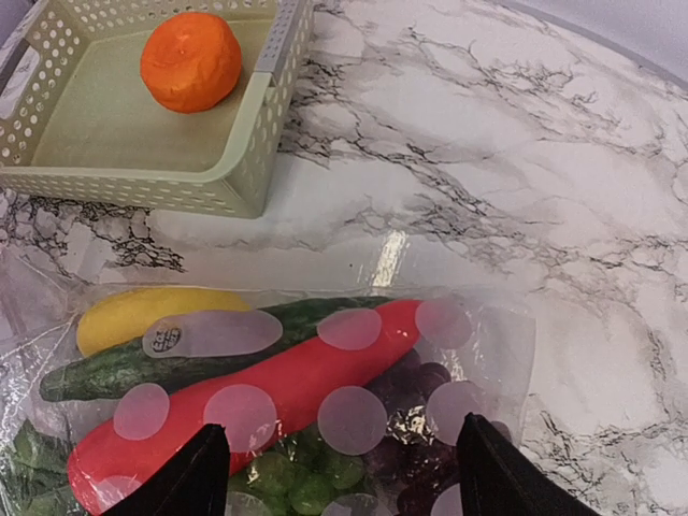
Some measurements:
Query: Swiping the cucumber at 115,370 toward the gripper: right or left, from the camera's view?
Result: Right
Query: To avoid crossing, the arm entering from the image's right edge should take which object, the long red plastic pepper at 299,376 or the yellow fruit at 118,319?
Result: The long red plastic pepper
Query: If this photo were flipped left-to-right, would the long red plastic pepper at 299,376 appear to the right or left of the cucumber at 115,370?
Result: Left
